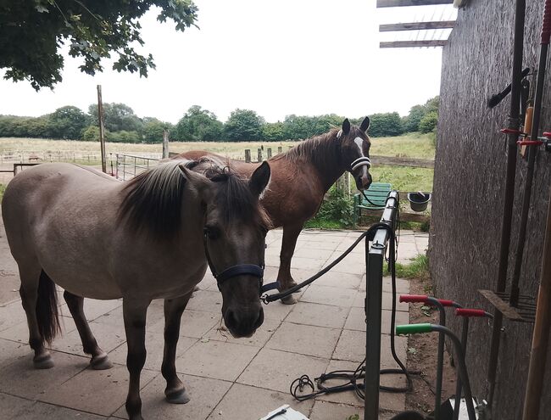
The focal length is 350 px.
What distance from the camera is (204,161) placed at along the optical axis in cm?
221

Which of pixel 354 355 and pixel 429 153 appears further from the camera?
pixel 429 153

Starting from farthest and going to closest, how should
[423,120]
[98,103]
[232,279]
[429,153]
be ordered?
[423,120] → [429,153] → [98,103] → [232,279]

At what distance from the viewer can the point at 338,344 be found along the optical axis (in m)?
3.18

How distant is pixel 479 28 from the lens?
2480 mm

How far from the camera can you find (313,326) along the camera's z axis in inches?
140

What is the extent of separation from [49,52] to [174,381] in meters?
5.66

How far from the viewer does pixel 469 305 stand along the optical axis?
7.81ft

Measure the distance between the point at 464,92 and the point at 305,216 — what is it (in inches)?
82.5

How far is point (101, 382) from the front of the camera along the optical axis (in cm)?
265

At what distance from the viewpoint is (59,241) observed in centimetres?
246

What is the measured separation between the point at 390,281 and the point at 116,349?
332 centimetres

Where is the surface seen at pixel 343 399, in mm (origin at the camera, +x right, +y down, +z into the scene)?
(475, 1316, 2436)

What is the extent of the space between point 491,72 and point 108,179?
293 centimetres

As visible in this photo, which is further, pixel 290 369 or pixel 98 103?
pixel 98 103

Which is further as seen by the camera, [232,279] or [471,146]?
[471,146]

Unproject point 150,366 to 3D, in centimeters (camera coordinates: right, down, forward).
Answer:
(-102, 127, 285)

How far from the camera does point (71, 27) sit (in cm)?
499

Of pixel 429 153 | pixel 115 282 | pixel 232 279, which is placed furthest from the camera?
pixel 429 153

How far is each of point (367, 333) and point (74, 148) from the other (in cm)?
3617

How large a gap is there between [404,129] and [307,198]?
1900 centimetres

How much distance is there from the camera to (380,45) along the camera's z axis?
4.50 meters

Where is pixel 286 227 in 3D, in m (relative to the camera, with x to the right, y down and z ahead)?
(0.14, 0.22, 4.23)
